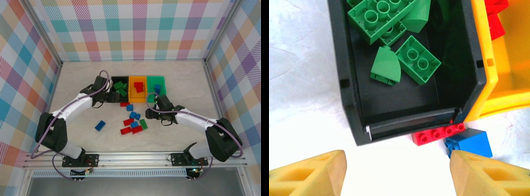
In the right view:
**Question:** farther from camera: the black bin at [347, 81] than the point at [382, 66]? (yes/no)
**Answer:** no

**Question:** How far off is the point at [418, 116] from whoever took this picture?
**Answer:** It's 0.158 m away.

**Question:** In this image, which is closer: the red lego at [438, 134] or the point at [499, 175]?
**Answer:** The point at [499, 175] sits closer.

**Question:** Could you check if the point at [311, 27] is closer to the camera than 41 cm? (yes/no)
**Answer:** yes

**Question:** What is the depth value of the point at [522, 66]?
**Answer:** Its depth is about 0.212 m.

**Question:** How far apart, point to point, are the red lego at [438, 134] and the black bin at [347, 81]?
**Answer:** My estimate is 0.123 m.

